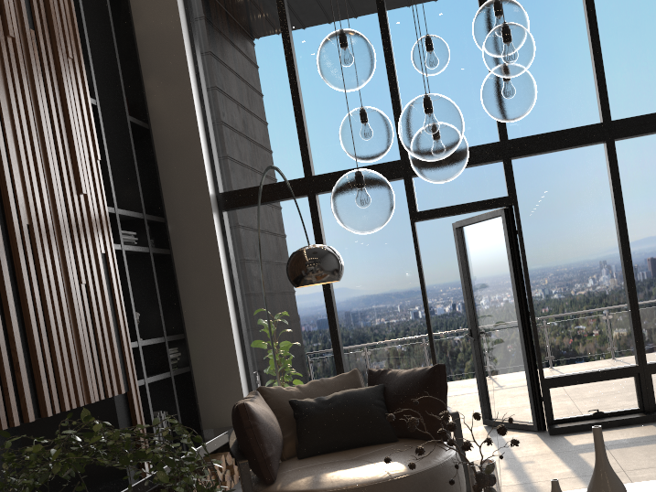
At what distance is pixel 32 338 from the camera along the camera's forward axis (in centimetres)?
448

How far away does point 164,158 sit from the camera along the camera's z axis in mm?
7233

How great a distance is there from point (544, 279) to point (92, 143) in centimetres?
377

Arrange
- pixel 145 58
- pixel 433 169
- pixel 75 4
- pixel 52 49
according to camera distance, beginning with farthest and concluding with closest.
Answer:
1. pixel 145 58
2. pixel 75 4
3. pixel 52 49
4. pixel 433 169

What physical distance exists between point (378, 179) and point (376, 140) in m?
0.60

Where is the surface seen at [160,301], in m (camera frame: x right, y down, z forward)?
(-1.38, 0.46, 6.71)

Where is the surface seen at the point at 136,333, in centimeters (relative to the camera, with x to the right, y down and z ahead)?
(-145, 67, 616)

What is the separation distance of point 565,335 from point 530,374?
1.50 feet

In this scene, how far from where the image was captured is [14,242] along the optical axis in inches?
178

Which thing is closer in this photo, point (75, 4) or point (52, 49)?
point (52, 49)

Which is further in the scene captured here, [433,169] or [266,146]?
[266,146]

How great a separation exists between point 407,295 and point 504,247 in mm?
950

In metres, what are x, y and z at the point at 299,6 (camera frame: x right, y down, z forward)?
(-0.24, -2.08, 7.34)

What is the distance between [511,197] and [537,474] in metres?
2.48

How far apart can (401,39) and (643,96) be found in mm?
2111

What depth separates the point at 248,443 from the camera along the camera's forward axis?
15.1 ft

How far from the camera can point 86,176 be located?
550 cm

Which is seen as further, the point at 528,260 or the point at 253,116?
the point at 253,116

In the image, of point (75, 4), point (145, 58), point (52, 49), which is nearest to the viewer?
point (52, 49)

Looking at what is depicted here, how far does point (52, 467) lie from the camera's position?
3.79ft

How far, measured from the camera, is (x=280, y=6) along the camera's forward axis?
7259mm

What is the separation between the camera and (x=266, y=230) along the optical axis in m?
7.31

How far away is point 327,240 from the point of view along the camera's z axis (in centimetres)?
719
